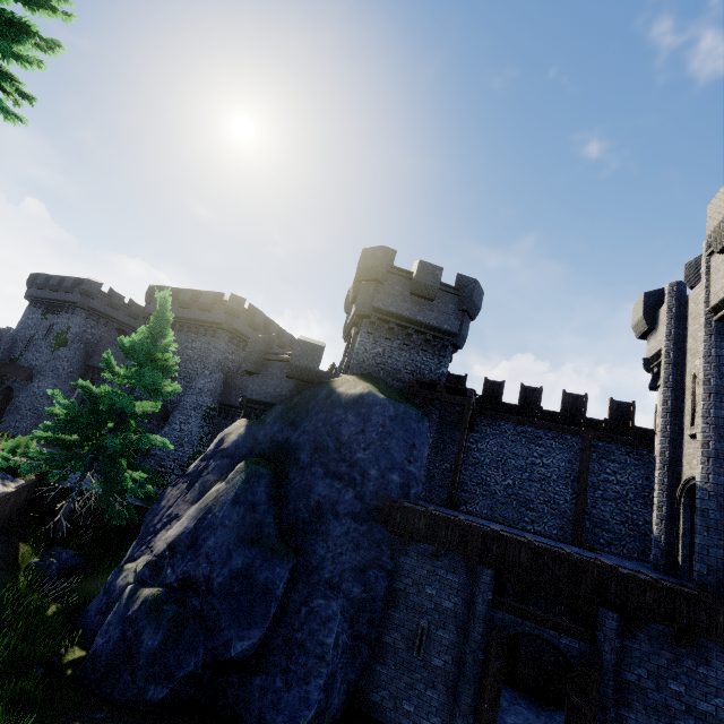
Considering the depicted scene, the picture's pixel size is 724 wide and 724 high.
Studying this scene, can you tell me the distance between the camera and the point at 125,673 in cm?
896

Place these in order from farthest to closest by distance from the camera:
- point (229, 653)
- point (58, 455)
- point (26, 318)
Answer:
1. point (26, 318)
2. point (58, 455)
3. point (229, 653)

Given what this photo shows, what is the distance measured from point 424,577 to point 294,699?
4.56 meters

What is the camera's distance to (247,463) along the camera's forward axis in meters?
12.5

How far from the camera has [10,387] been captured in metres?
38.8

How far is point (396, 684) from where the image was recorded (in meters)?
10.4

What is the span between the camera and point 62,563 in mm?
12914

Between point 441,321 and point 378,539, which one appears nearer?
point 378,539

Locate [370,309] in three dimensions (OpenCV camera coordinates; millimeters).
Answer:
(425, -2634, 18125)

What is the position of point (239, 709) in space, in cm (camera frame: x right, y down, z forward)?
(-306, 869, 904)

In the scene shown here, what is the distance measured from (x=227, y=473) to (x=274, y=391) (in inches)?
194

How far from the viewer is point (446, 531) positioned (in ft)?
37.1

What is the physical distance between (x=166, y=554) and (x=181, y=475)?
4.99 metres

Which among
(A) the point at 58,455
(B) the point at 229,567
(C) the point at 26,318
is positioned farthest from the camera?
(C) the point at 26,318

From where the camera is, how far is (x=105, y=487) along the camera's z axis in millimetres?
14641

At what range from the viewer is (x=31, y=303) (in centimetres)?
4206

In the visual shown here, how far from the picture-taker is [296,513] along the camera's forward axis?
472 inches

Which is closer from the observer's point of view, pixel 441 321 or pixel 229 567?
pixel 229 567

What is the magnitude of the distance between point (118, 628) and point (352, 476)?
24.6 ft

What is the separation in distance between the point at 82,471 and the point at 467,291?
731 inches

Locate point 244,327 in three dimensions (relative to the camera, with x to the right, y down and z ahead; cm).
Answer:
(-1069, -315, 3306)

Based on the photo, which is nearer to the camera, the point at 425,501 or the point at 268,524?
the point at 268,524

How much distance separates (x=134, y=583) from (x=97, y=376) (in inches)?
1416
